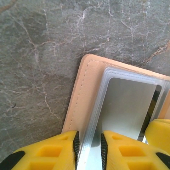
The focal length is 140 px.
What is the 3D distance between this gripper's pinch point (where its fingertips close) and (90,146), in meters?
0.012

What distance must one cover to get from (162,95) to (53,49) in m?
0.100

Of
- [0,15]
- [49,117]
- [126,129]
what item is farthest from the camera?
[126,129]

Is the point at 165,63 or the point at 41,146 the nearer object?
the point at 41,146

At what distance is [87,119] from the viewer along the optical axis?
0.304 feet

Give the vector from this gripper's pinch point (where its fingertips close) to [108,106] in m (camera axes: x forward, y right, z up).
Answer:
(0.002, 0.013, 0.020)

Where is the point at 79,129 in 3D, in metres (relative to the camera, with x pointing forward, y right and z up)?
(0.093, -0.004, -0.029)

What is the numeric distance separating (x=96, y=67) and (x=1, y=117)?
0.191 ft

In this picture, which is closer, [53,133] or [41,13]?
[41,13]

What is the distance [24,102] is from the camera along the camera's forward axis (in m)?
0.075

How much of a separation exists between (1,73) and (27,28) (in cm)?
2.4

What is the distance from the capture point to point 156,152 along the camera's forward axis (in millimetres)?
62

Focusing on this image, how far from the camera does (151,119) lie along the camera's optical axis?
0.121 meters

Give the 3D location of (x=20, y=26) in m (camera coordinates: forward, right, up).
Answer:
(0.064, -0.029, 0.027)

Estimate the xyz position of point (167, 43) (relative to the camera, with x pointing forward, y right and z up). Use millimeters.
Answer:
(107, 65, 33)

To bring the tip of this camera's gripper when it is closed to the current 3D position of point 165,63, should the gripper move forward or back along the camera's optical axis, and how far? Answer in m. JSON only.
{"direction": "forward", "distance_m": 0.020}

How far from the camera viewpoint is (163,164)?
0.177 feet

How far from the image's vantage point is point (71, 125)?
9.0 centimetres

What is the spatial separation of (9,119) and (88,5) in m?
0.074

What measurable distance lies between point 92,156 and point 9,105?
6.9 centimetres

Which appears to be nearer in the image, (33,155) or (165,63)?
(33,155)

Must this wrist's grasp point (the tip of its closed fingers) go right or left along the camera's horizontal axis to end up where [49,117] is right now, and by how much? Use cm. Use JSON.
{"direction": "left", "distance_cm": 2.4}

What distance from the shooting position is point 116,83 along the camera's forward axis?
0.306ft

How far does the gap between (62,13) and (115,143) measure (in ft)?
0.233

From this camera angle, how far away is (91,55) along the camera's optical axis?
8.2 centimetres

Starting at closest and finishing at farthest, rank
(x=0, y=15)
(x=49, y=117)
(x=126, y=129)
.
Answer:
1. (x=0, y=15)
2. (x=49, y=117)
3. (x=126, y=129)

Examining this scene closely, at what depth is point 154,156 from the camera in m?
0.059
